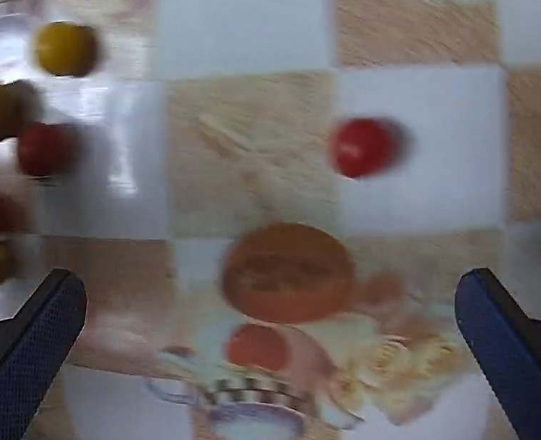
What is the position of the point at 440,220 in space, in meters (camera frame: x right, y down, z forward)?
(0.065, 0.002, 0.161)

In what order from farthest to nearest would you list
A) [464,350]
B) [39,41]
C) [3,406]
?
[464,350], [39,41], [3,406]

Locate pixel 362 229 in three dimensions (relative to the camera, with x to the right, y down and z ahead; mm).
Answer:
(35, 4, 165)

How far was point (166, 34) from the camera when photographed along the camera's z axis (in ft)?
0.504

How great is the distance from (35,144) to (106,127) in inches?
1.18

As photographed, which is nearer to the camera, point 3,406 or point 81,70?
point 3,406

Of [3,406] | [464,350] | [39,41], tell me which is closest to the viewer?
[3,406]

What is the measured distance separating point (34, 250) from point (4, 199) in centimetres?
2.8

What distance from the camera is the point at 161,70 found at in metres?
0.158

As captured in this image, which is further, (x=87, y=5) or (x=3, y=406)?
(x=87, y=5)

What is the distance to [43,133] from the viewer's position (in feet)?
0.505

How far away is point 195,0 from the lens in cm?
14.9

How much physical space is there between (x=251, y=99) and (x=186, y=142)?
3.0cm

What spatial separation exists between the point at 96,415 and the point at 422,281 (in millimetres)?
166

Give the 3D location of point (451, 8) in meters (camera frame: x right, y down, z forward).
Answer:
(0.068, -0.076, 0.141)

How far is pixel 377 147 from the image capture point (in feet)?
0.461

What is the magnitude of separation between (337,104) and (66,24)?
0.110 m

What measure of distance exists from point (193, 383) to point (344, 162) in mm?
115

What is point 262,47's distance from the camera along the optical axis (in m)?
0.152

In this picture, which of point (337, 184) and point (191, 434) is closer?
point (337, 184)

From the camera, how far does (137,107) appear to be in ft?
0.532

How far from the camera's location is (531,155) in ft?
0.494

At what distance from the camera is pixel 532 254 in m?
0.159
